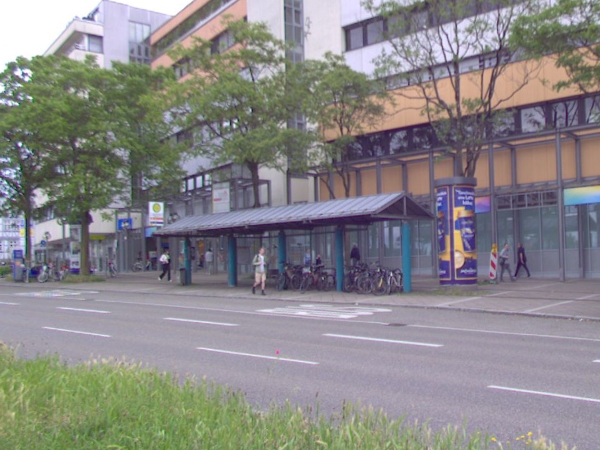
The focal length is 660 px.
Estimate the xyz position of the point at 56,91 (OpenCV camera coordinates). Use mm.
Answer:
(-12827, -7011, 38898)

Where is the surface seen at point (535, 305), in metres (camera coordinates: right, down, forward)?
(6.92, 2.32, 18.65)

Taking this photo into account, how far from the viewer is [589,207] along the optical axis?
2860 centimetres

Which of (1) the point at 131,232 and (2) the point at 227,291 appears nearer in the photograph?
(2) the point at 227,291

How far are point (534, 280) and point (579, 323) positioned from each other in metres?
14.5

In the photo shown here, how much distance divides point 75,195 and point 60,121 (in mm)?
3679

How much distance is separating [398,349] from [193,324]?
22.8 ft

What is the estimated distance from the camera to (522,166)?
3090 centimetres

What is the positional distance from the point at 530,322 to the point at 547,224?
51.7ft

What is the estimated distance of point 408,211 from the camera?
25818mm

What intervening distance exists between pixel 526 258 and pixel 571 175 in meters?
4.27

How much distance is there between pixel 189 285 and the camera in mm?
33722

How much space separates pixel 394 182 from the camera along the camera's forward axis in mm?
36535

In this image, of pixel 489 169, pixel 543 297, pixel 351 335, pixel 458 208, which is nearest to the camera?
pixel 351 335

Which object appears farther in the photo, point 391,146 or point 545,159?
point 391,146

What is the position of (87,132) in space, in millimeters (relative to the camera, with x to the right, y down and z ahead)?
(-11375, -4939, 39228)

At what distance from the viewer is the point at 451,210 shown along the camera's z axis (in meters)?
23.5

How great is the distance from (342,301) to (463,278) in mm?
4454

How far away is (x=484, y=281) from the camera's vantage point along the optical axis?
29.3 meters

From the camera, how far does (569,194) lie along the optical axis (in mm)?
26769

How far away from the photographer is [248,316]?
1969 cm

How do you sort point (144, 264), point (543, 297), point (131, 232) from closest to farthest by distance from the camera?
point (543, 297)
point (144, 264)
point (131, 232)

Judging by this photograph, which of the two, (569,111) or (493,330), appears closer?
(493,330)
